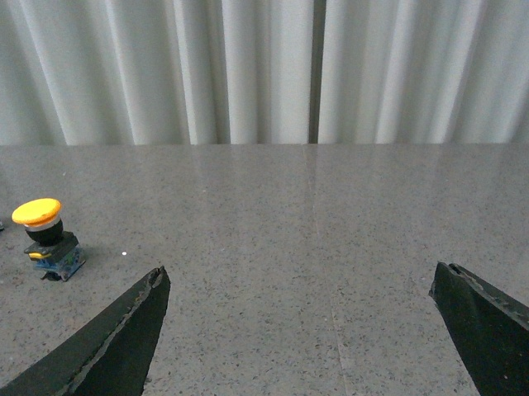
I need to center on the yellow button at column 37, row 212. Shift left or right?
left
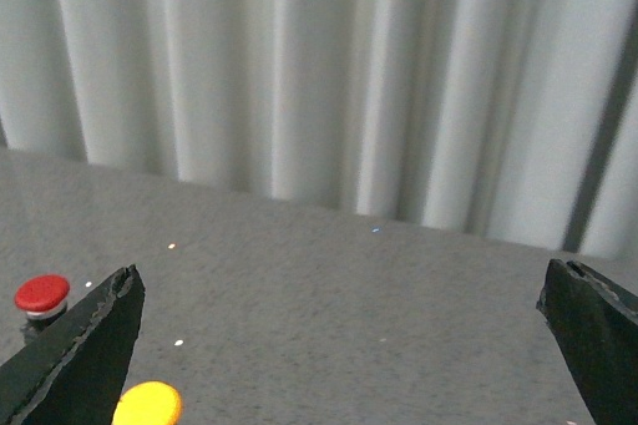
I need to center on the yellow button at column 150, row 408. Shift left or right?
left
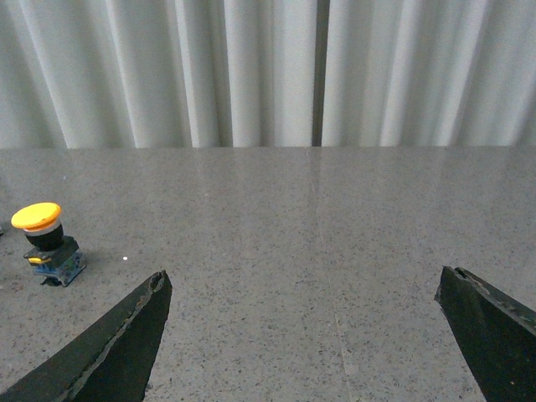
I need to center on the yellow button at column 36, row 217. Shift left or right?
left
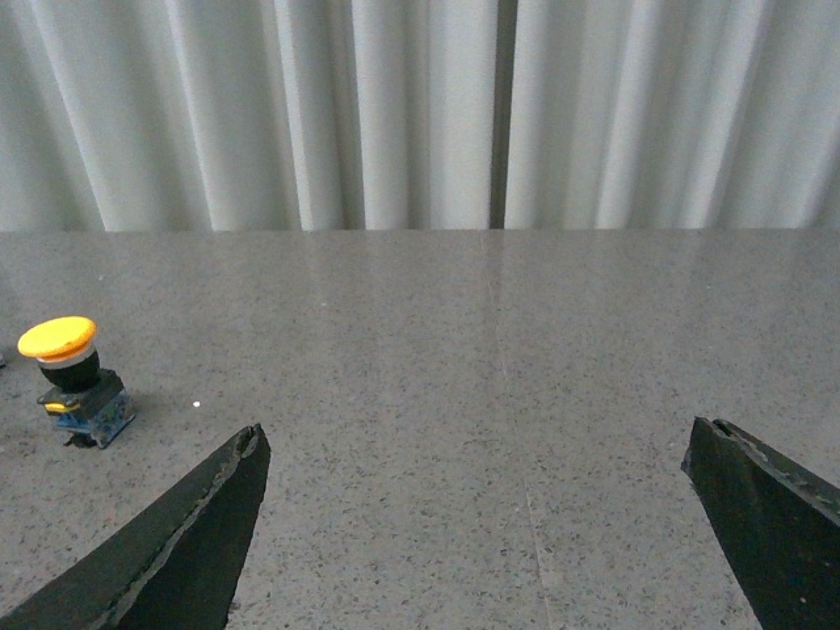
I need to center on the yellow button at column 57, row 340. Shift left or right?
left
